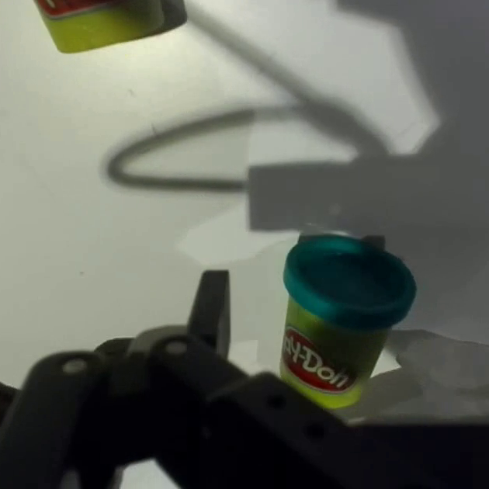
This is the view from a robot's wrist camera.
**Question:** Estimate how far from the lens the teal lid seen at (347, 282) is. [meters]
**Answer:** About 0.22m from the camera.

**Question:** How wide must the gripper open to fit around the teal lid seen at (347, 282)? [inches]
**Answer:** Maybe 2in.

